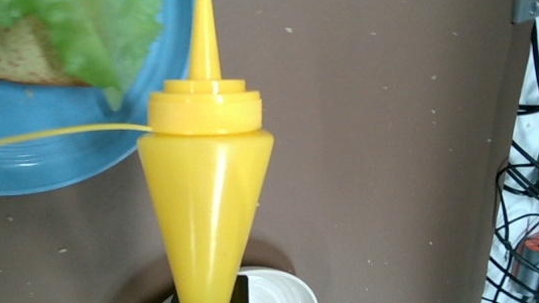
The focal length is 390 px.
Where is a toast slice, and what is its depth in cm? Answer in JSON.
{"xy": [18, 53], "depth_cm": 19.9}
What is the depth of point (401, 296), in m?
0.48
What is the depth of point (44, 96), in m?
0.23
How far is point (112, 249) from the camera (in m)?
0.29
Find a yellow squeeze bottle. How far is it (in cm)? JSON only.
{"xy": [204, 154], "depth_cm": 11.1}
